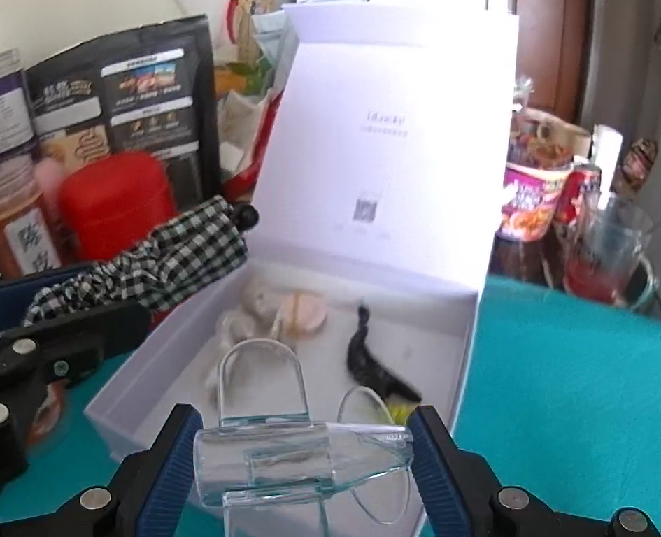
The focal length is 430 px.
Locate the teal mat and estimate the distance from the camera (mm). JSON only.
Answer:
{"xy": [594, 452], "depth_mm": 261}

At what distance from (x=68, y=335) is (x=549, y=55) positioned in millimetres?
4018

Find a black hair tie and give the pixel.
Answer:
[359, 363]

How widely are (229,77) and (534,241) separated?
19.42 inches

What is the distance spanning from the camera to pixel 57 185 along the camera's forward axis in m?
0.32

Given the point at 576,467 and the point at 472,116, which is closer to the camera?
the point at 576,467

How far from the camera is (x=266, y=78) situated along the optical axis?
640 mm

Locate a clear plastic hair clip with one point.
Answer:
(280, 466)

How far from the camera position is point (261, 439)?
10.4cm

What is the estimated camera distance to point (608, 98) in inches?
104.04

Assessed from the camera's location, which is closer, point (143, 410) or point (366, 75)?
point (143, 410)

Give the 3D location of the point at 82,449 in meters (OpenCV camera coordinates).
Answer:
(-0.190, 0.138, 0.270)

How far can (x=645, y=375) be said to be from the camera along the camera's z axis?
30.7 centimetres

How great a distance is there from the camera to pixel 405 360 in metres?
0.34

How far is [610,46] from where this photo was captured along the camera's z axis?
2454 millimetres

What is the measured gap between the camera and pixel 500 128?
34.0 cm

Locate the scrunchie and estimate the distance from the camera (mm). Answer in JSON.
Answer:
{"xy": [182, 259], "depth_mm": 143}

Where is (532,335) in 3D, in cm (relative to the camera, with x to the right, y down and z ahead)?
(18.5, 5.9, 36.0)

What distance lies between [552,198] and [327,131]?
29.2 cm

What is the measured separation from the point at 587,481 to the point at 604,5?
3.66 m
